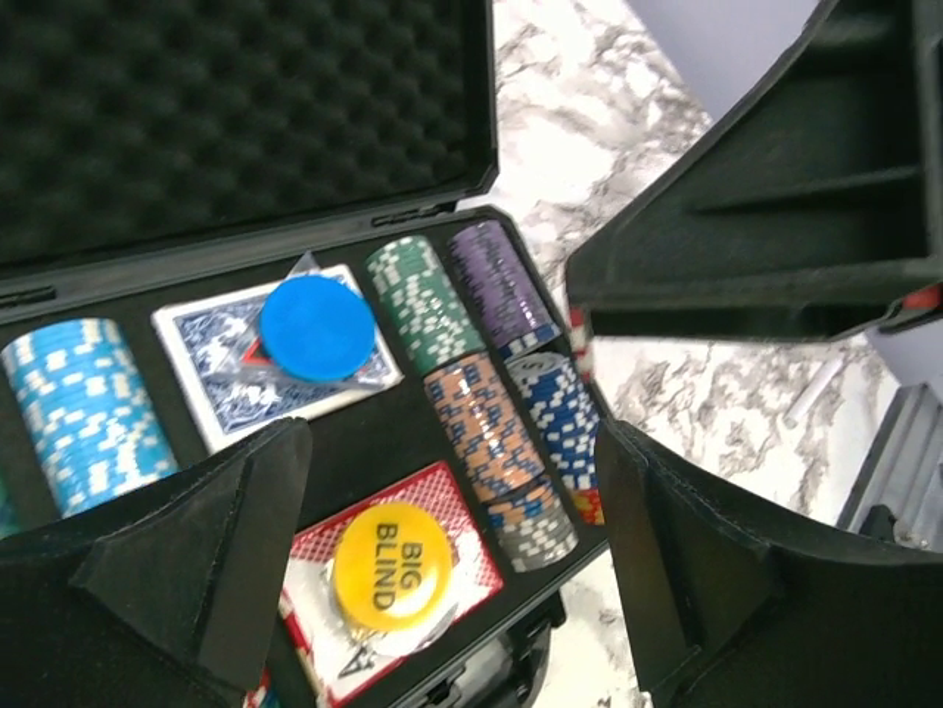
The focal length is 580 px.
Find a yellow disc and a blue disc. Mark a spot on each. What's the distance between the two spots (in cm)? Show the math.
Yellow disc: at (394, 549), depth ≈ 23.2 cm
Blue disc: at (316, 323), depth ≈ 24.9 cm
Difference across the image ≈ 9.9 cm
Depth difference = 24.9 - 23.2 = 1.7 cm
Straight-line distance = √(difference across the image² + depth difference²) = √(9.9² + 1.7²) = 10.0 cm
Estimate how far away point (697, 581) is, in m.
0.083
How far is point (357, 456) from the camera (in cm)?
26.1
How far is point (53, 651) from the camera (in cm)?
6.0
